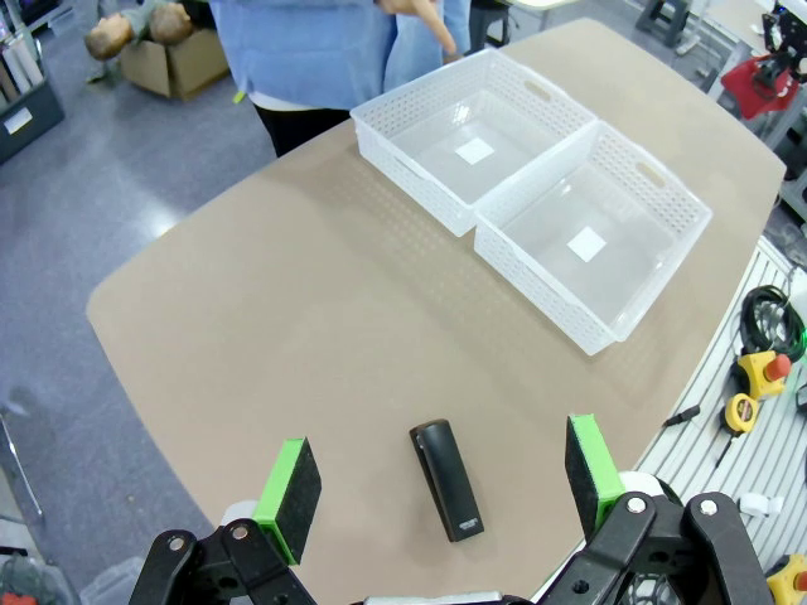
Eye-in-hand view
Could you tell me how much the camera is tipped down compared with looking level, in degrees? 63°
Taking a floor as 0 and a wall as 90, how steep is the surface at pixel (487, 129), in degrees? 0°
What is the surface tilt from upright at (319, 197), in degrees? 90°
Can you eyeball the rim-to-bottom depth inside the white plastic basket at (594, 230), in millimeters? 72 millimetres
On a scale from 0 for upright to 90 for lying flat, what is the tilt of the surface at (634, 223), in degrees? 89°
